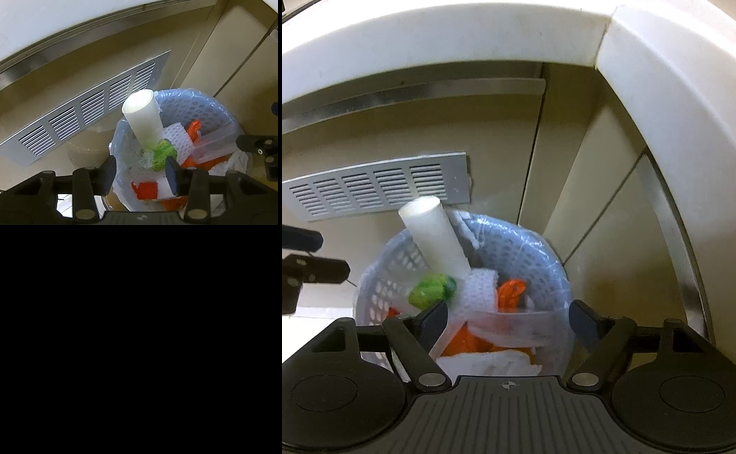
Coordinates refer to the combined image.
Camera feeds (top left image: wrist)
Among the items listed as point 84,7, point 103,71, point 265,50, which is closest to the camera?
point 84,7

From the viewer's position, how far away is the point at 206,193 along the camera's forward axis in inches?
3.01

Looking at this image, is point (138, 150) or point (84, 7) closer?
point (84, 7)

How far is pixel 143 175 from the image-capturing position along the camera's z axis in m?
0.29

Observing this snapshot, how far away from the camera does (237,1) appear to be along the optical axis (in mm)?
211

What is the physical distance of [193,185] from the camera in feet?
0.28

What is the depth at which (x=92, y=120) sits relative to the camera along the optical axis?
0.27m

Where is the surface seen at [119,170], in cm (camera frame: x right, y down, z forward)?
(-2.9, 8.8, 27.9)

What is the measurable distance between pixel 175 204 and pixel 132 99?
0.18 meters

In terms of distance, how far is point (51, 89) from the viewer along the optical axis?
16.0cm

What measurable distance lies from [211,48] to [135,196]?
27.7 cm

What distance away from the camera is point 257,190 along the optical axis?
74 millimetres

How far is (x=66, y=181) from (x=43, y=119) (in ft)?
0.39

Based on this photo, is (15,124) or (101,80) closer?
(15,124)

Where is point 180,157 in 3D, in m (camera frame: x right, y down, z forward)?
(0.068, 0.074, 0.302)

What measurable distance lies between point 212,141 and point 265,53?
0.598ft

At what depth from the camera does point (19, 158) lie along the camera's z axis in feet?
0.69
